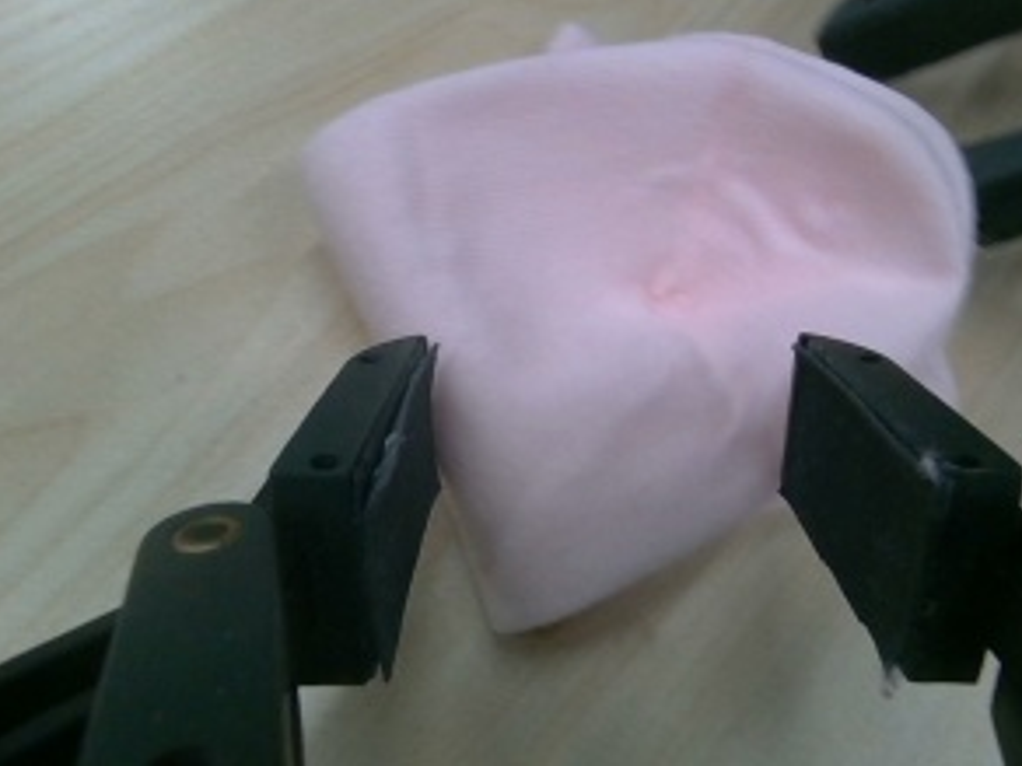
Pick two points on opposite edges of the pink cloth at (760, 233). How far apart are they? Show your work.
Actual size ~ 7.5 cm
Edges: (443, 369), (955, 150)
Size in pixels = sqrt((955 - 443)**2 + (369 - 150)**2) = 557 px
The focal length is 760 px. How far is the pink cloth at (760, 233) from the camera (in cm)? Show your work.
Distance from the camera = focal length * actual size / size in pixels = 760 * 7.5 / 557 = 10.2 cm
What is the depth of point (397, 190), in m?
0.104
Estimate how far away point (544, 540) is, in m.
0.092
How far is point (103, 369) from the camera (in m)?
0.125
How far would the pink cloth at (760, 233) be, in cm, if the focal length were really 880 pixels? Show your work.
Distance from the camera = focal length * actual size / size in pixels = 880 * 7.5 / 557 = 11.8 cm
